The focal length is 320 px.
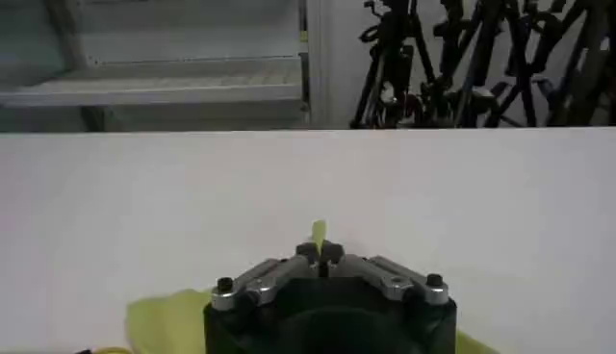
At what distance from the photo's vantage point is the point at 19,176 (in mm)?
341

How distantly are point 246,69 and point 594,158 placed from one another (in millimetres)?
918

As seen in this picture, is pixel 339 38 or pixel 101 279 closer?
pixel 101 279

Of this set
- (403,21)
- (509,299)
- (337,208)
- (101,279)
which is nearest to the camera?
(509,299)

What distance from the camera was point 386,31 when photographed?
864 millimetres

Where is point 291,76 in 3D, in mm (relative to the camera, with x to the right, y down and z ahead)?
(-58, -301, 901)

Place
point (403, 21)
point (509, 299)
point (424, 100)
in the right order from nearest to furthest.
point (509, 299) → point (403, 21) → point (424, 100)

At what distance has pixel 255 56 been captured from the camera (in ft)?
3.83

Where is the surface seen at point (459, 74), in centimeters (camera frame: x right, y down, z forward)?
(45.1, -33.1, 96.7)

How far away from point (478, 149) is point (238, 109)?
3.347 feet

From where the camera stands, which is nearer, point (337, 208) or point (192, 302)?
point (192, 302)

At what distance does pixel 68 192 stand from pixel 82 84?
2.947ft

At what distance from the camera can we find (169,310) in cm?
18.9

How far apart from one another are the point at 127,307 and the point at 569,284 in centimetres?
26.9

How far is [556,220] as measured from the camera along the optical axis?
0.24 m

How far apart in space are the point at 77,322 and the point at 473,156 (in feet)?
1.18

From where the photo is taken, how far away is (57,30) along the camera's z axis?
1135mm

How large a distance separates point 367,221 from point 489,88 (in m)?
1.02

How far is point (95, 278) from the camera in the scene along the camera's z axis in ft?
0.70

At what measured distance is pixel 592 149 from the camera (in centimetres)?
33.6

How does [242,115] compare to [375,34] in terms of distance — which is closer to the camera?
[375,34]

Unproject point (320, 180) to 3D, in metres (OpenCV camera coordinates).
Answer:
(0.008, -0.003, 0.308)

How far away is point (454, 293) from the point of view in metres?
0.19
